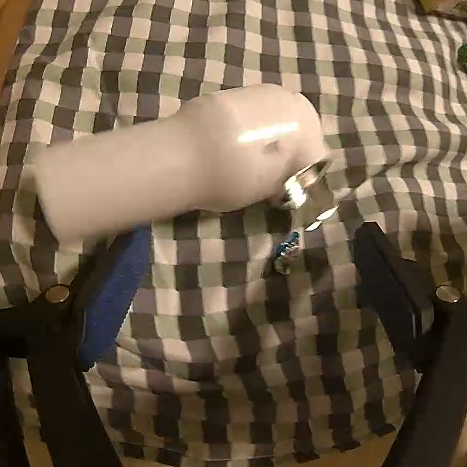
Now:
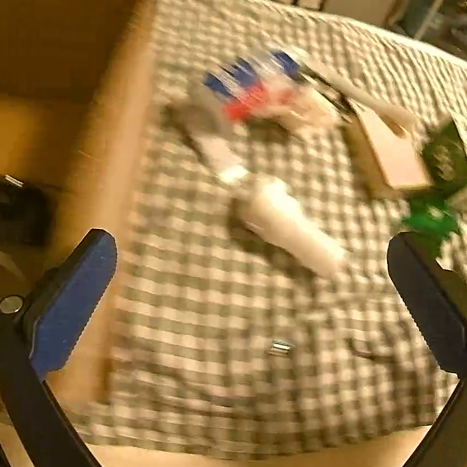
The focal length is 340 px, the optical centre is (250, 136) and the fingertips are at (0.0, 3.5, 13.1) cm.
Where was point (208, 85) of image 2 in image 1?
out of view
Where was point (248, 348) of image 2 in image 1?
[237, 259]
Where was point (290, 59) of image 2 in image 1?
out of view
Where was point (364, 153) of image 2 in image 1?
out of view
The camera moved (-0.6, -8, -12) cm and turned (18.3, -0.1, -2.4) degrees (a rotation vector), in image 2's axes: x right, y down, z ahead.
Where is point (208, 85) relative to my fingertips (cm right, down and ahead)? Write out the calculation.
Same point in image 1: out of view, so can't triangulate
Depth ~ 31.4 cm
Right of the camera = (x - centre x) * depth / focal length = (208 - 250) * 31.4 / 340 = -3.9 cm
Down from the camera = (y - centre y) * depth / focal length = (85 - 136) * 31.4 / 340 = -4.7 cm
From the fingertips = (right, down, depth) - fingertips = (-3.9, -4.7, 31.4) - (0.0, 3.5, 13.1) = (-3.9, -8.2, 18.3) cm
Would closing now pinch that exact spot? no
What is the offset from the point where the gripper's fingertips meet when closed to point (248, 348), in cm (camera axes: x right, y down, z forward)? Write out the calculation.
Same point in image 1: (237, 259)
Lens distortion: too large to triangulate
Depth ~ 22.3 cm
Right of the camera ~ -0.1 cm
Down from the camera ~ 16.1 cm
From the fingertips = (right, down, depth) - fingertips = (-0.1, 16.1, 22.3) - (0.0, 3.5, 13.1) = (-0.1, 12.6, 9.2) cm
Would closing now pinch that exact spot? no
